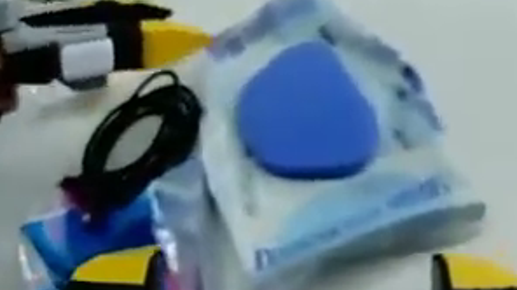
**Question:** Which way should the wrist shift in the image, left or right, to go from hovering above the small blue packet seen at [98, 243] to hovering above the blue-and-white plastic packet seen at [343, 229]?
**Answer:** right

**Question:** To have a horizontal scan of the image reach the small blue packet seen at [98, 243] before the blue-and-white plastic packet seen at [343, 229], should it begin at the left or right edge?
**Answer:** left

